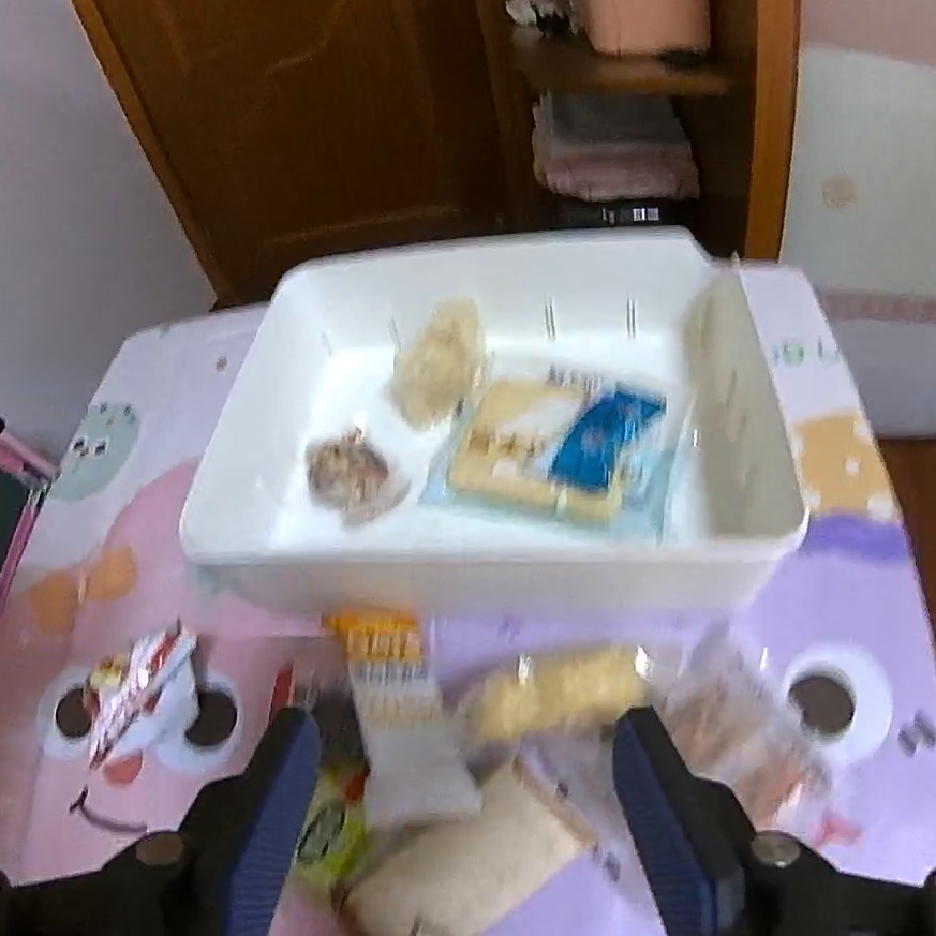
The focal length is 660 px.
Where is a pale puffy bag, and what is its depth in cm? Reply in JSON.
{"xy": [442, 358], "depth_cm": 42.1}
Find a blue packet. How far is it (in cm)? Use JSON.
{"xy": [607, 440], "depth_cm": 35.7}
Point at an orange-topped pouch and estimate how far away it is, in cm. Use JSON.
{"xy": [392, 701], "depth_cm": 30.2}
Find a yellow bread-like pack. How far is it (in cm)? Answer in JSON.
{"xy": [558, 689], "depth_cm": 27.9}
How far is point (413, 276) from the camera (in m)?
0.436
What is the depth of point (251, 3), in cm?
97.7
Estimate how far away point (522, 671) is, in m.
0.285
